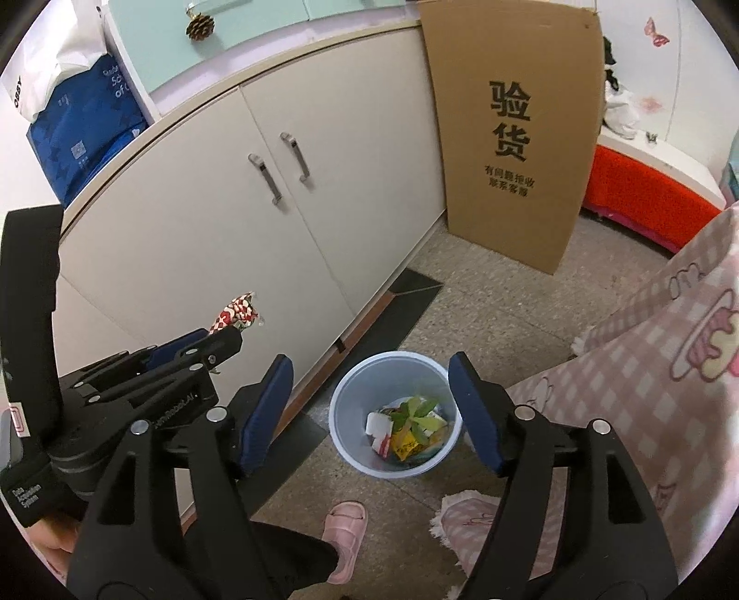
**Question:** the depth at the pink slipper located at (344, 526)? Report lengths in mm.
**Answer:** 497 mm or so.

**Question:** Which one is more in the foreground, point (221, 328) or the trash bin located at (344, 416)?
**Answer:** Point (221, 328) is nearer the lens.

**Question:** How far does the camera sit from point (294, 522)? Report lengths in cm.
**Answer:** Looks like 55.7 cm.

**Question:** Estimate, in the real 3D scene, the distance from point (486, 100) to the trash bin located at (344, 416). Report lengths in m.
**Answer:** Around 0.803 m.

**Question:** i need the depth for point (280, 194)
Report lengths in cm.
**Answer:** 44.9 cm, roughly.

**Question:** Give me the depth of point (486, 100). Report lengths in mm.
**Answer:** I'd say 557 mm.

